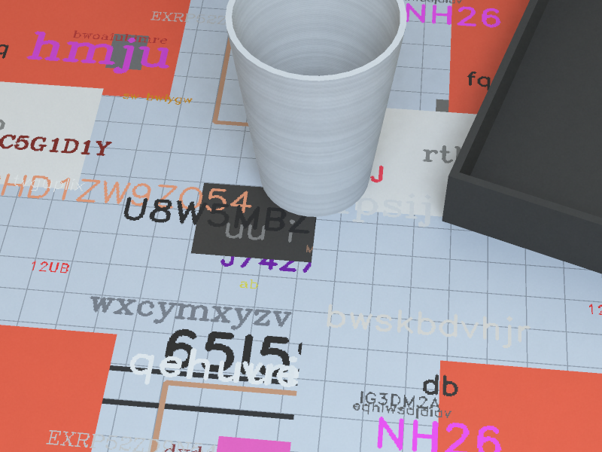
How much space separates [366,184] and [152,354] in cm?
14.5

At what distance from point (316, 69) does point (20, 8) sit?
20.8 cm

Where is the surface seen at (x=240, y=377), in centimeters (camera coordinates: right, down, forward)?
(-2.9, 7.2, 58.2)

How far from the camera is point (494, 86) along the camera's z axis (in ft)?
2.115

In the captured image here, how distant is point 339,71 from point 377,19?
48 mm

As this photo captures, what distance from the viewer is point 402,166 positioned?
66.0 centimetres

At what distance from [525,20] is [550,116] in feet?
0.178

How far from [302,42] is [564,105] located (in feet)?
0.522

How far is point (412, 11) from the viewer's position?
732 mm

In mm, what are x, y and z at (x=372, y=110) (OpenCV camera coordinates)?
(34, -55, 578)

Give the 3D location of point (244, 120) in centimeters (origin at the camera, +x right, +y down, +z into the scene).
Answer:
(-3.1, -5.9, 68.1)

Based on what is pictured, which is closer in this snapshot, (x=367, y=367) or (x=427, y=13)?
(x=367, y=367)

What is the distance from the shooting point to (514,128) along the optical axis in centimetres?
67.2

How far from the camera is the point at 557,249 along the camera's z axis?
2.022ft

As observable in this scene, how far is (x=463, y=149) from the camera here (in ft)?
2.028

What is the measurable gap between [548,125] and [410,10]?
0.119 metres

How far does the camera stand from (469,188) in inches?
23.96

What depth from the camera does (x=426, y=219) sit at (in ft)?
2.093

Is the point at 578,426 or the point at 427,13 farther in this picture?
the point at 427,13

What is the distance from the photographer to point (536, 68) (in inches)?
27.54
